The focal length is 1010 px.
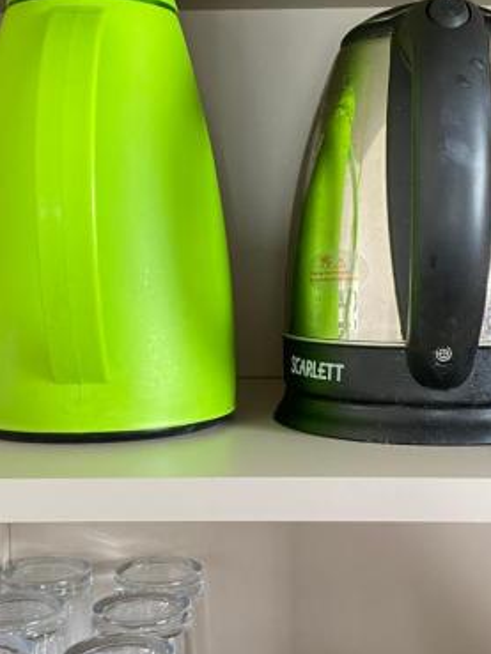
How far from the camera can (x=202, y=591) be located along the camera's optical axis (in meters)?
0.75

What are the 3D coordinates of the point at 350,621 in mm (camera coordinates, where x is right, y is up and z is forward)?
(83, -233, 790)

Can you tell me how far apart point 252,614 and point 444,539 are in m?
0.16

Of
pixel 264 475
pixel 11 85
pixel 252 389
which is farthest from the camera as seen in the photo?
pixel 252 389

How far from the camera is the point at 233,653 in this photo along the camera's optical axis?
0.80 meters

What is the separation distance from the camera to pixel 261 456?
52 centimetres

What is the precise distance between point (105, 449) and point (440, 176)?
0.74 ft

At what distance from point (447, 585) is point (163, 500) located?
381mm

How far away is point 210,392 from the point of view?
0.58m

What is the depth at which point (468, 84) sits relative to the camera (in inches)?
19.6

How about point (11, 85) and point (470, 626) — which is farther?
point (470, 626)

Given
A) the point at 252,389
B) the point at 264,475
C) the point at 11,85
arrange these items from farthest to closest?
1. the point at 252,389
2. the point at 11,85
3. the point at 264,475

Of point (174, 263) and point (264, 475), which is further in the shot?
point (174, 263)

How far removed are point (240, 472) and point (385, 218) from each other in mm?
160

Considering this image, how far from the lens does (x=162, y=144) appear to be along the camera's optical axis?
570 millimetres

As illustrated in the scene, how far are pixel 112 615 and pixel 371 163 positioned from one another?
1.11ft

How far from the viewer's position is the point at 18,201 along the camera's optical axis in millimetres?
556

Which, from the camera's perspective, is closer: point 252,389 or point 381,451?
point 381,451

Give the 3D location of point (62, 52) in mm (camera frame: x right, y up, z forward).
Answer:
(-97, 146, 548)

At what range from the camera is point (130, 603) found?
675 millimetres

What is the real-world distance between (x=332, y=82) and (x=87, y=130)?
0.16 m

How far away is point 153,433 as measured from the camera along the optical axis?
0.56 meters

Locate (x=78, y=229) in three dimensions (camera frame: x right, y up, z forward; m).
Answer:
(-0.09, 0.05, 0.54)
